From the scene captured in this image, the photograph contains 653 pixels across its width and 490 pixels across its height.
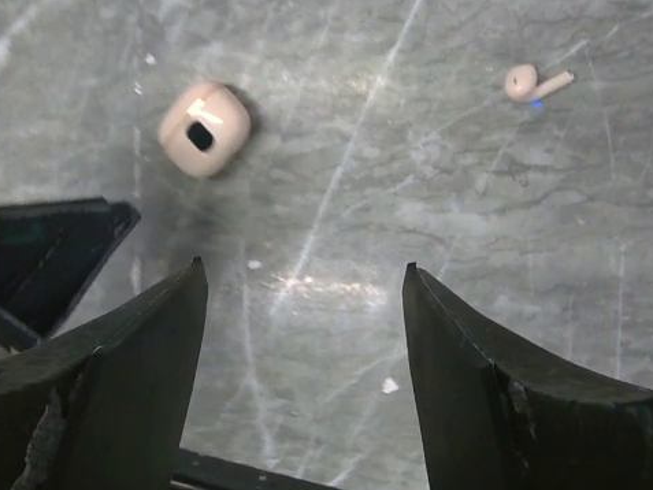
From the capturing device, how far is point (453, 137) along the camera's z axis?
11.04 inches

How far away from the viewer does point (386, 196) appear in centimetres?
29.7

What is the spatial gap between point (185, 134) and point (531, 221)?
193 millimetres

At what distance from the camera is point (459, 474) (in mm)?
94

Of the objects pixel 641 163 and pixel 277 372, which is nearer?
pixel 641 163

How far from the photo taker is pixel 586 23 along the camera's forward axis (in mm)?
253

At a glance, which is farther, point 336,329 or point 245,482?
point 245,482

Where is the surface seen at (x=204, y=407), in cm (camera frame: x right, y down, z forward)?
(-8.0, 10.6, 35.7)

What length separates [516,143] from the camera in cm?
27.2

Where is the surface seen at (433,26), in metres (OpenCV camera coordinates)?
(0.055, -0.113, 0.274)

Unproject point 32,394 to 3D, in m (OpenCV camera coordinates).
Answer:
(-0.036, 0.018, 0.066)

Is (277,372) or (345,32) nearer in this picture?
(345,32)

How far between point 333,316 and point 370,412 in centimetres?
6.0

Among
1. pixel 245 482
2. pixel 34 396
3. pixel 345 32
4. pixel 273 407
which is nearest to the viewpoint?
pixel 34 396

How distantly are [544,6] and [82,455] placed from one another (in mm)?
271

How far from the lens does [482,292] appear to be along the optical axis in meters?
0.290

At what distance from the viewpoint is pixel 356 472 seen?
33.1 cm

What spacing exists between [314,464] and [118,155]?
0.761 ft

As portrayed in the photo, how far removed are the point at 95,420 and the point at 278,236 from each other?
0.240 metres

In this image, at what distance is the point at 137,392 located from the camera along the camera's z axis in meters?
0.100

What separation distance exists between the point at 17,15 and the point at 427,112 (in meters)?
0.286

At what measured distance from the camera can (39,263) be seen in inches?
9.52

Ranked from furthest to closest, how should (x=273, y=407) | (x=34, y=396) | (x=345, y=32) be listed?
1. (x=273, y=407)
2. (x=345, y=32)
3. (x=34, y=396)
